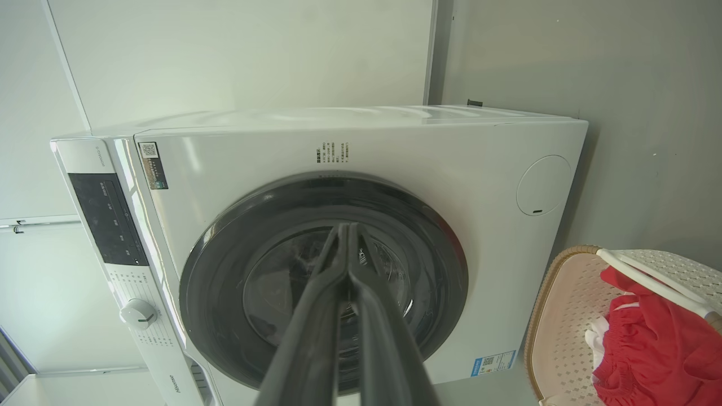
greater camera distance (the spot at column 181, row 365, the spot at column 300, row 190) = spot at column 181, row 365
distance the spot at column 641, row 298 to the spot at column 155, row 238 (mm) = 711
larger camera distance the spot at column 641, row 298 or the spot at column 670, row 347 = spot at column 641, row 298
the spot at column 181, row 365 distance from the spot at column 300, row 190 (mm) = 506
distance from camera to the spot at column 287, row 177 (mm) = 408
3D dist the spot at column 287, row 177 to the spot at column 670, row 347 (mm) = 532
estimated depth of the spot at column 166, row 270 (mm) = 451
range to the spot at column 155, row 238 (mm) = 431
